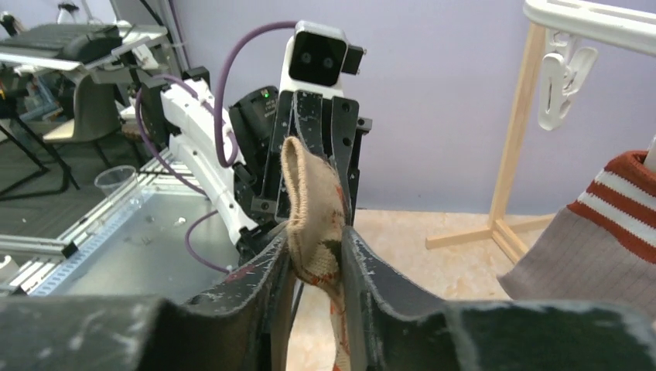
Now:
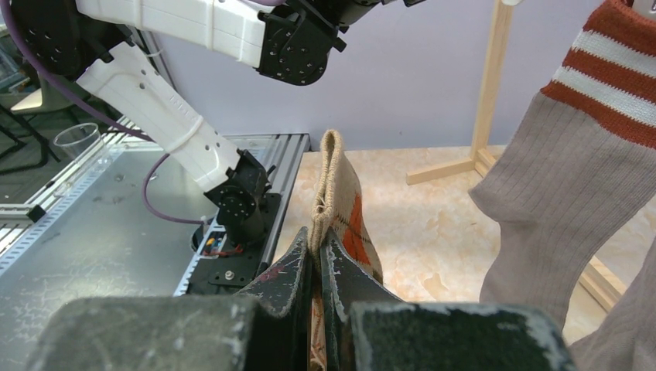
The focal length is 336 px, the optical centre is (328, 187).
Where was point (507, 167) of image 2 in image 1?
[534, 261]
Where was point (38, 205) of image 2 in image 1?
[72, 243]
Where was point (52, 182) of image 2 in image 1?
[86, 219]
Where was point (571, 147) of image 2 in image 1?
[594, 256]
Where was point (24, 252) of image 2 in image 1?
[55, 288]
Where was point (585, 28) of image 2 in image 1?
[606, 169]
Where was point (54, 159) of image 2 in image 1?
[74, 187]
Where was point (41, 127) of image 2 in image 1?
[66, 155]
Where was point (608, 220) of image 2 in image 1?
hidden
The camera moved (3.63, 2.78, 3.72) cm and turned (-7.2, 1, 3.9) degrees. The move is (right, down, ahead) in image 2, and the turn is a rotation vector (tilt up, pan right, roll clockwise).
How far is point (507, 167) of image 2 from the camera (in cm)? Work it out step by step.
Same point in image 1: (534, 261)
Lens distortion: small
Without the rotation = (534, 261) rotated by (7.2, -1, -3.9) degrees = (526, 204)
Disparity in y = 204 - 167 = 37 px
Pixels from centre = 204 - 187 = 17 px
Depth = (focal length * move down - pixels from centre * move ahead) / disparity = (336 * 2.78 - 17 * 3.72) / 37 = (934.08 - 63.24) / 37 = 870.84 / 37 = 23.5 cm
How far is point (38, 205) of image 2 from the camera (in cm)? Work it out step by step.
Same point in image 1: (72, 243)
Lens distortion: small
Without the rotation = (72, 243) rotated by (7.2, -1, -3.9) degrees = (70, 218)
Disparity in x = 70 - 38 = 32 px
Pixels from centre = 70 - 328 = -258 px
Depth = (focal length * move right - pixels from centre * move ahead) / disparity = (336 * 3.63 - (-258) * 3.72) / 32 = (1219.68 - (-959.76)) / 32 = 2179.44 / 32 = 68.1 cm
